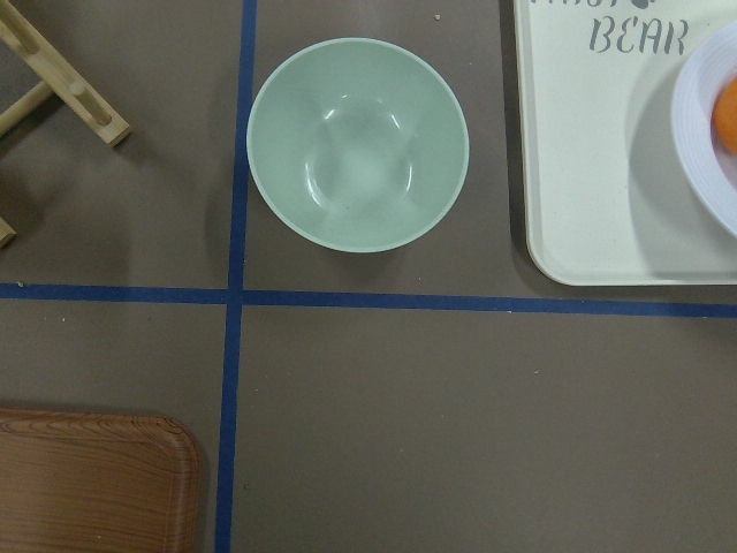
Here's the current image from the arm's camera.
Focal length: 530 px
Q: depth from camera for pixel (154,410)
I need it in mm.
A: 347 mm.
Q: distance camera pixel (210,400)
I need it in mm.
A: 352 mm.
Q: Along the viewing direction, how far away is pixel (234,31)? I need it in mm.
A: 381 mm.
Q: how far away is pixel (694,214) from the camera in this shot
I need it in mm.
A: 399 mm.
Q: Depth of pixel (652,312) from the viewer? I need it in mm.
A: 390 mm.
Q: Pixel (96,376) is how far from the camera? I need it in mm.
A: 346 mm.
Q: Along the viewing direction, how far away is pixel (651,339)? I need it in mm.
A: 387 mm.
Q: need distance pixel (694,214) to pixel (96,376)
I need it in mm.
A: 439 mm.
